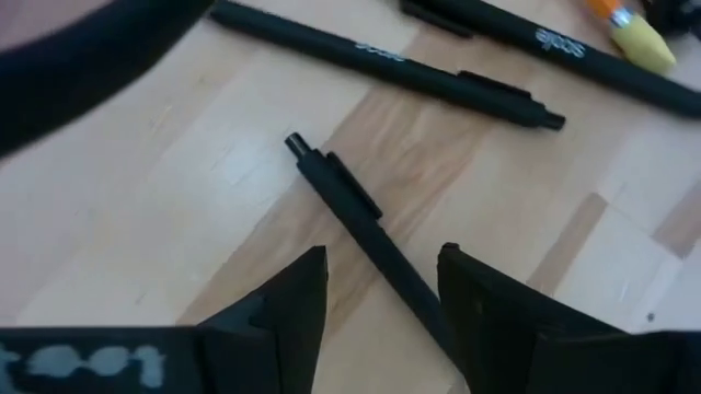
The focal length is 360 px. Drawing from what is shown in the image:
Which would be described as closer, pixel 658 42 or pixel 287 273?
pixel 287 273

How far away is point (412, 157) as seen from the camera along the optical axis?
0.435 feet

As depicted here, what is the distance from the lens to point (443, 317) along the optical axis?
12.3 cm

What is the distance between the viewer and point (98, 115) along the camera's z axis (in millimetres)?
127

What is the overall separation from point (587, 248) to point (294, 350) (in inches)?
4.76

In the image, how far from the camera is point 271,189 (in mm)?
128

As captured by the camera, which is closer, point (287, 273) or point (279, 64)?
point (287, 273)

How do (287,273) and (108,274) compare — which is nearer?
(287,273)

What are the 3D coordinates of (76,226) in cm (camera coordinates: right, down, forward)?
(-9.6, 0.9, 12.2)

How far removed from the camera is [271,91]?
13.2cm

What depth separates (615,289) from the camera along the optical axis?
132 millimetres

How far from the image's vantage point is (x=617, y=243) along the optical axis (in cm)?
13.4

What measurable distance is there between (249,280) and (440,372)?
7.5 centimetres

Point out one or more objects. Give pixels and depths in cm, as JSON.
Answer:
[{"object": "black pen", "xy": [362, 213], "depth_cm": 12.4}]

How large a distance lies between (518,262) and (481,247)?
0.01 m

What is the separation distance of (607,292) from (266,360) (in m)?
0.14

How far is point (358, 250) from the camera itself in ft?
0.42

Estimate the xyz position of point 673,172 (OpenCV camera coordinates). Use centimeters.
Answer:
(12.6, -1.1, 13.8)
